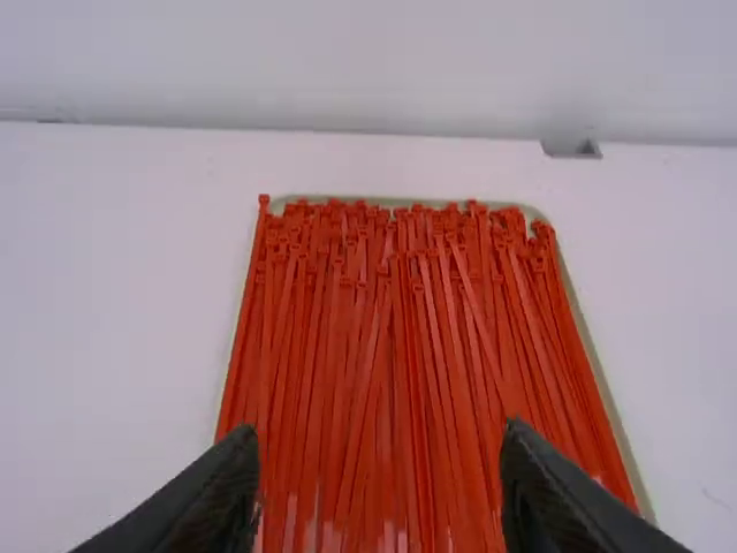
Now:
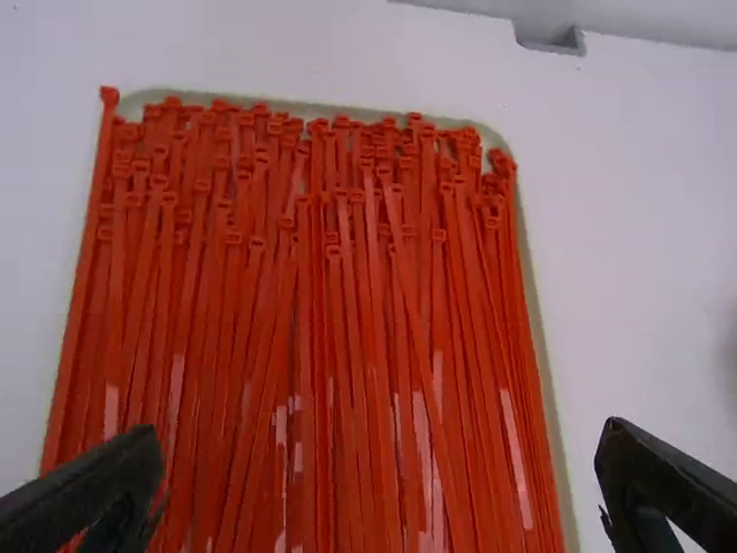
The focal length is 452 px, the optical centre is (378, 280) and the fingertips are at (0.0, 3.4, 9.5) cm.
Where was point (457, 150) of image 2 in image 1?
[506, 222]
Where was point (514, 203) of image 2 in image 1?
[556, 255]
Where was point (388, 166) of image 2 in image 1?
[454, 234]
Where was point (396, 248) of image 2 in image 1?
[465, 286]
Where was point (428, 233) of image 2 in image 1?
[489, 276]
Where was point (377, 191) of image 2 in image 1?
[447, 250]
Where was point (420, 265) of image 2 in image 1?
[485, 298]
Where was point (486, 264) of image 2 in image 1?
[538, 297]
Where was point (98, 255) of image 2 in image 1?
[255, 293]
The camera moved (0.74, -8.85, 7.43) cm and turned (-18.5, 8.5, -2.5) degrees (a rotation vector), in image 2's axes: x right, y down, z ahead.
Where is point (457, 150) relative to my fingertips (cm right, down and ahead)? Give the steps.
In image 1: (506, 222)
Lens distortion: small
Corrected for the turn = (506, 222) rotated by (18.5, -8.5, 2.5) degrees = (450, 71)
Shift in y = 71 − 150 = -79 px
Pixels from centre = 71 − 280 = -209 px
Depth = (focal length × move down − pixels from centre × move ahead) ÷ shift = (452 × (-8.85) − (-209) × 7.43) ÷ (-79) = (-4000.2 − (-1552.87)) ÷ (-79) = -2447.33 ÷ (-79) = 31.0 cm
Right of the camera = (x − centre x) × depth ÷ focal length = (457 − 378) × 31.0 ÷ 452 = 5.4 cm
Down from the camera = (y − centre y) × depth ÷ focal length = (150 − 280) × 31.0 ÷ 452 = -8.9 cm
Offset = (right, down, depth) − fingertips = (5.4, -8.9, 31.0) − (0.0, 3.4, 9.5) = (5.4, -12.3, 21.5) cm
If I closed now, would that point be between the fingertips? no
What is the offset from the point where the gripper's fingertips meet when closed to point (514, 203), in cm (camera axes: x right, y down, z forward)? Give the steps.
In image 1: (556, 255)
Lens distortion: small
Corrected for the turn = (556, 255) rotated by (18.5, -8.5, 2.5) degrees = (495, 112)
Shift in y = 112 − 203 = -91 px
Pixels from centre = 112 − 280 = -168 px
Depth = (focal length × move down − pixels from centre × move ahead) ÷ shift = (452 × (-8.85) − (-168) × 7.43) ÷ (-91) = (-4000.2 − (-1248.24)) ÷ (-91) = -2751.96 ÷ (-91) = 30.2 cm
Right of the camera = (x − centre x) × depth ÷ focal length = (514 − 378) × 30.2 ÷ 452 = 9.1 cm
Down from the camera = (y − centre y) × depth ÷ focal length = (203 − 280) × 30.2 ÷ 452 = -5.1 cm
Offset = (right, down, depth) − fingertips = (9.1, -5.1, 30.2) − (0.0, 3.4, 9.5) = (9.1, -8.5, 20.7) cm
If I closed now, would that point be between the fingertips? no
